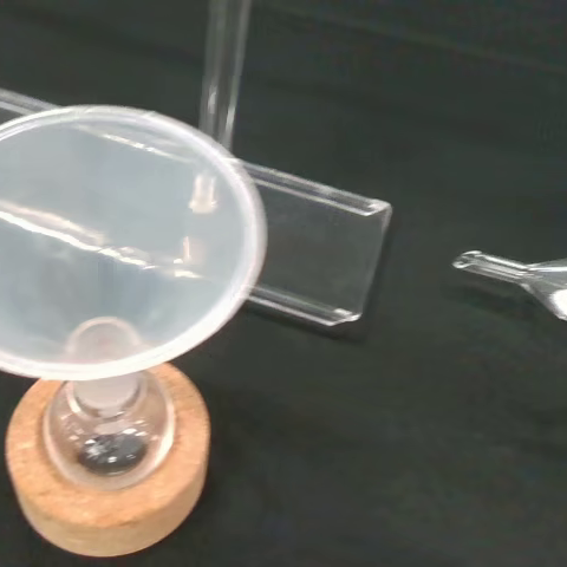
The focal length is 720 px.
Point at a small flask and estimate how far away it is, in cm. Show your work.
Pixel: (105, 431)
Opposite edges: (43, 442), (177, 424)
Size in the image = sqrt((177 - 43)**2 + (442 - 424)**2) = 135 px
Real size ~ 5.2 cm
Distance from the camera = focal length * real size / size in the image = 720 * 5.2 / 135 = 27.7 cm
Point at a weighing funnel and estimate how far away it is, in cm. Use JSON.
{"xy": [552, 286], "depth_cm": 39.5}
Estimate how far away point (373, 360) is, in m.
0.359
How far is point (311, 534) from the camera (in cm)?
29.7
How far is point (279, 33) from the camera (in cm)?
55.8
